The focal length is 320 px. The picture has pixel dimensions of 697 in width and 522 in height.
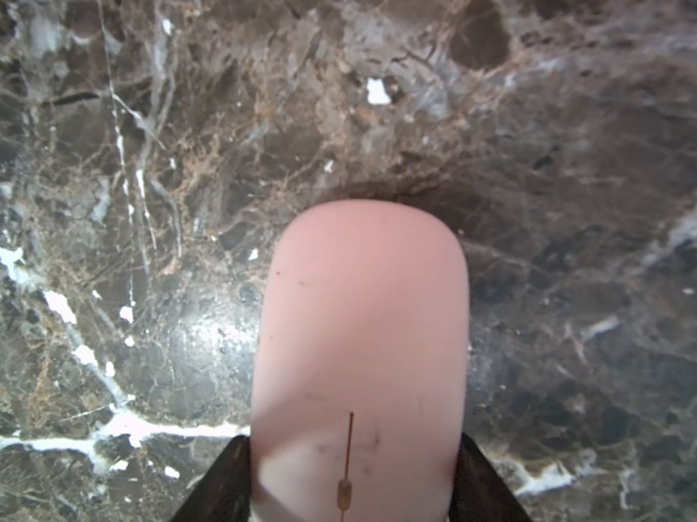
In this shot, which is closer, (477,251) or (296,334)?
(296,334)

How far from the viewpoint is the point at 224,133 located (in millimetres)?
102

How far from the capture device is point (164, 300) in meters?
0.117

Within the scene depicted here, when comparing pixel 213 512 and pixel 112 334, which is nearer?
pixel 213 512

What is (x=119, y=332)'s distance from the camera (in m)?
0.123

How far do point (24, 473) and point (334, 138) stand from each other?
0.197m

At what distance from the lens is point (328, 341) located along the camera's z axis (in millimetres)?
75

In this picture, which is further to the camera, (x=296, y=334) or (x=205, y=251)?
(x=205, y=251)

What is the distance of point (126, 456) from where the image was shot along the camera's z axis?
135 millimetres

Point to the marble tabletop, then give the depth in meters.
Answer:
(88,169), 0.110 meters

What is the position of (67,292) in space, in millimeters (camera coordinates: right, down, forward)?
(-108, 11, 121)

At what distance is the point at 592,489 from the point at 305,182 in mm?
140

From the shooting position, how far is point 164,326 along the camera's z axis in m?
0.119

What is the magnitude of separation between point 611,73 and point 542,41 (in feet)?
0.066

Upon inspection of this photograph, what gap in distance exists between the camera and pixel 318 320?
0.076 meters

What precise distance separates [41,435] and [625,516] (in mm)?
234

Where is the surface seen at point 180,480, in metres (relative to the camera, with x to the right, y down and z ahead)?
(-0.072, 0.087, 0.134)

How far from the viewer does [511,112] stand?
0.301 feet
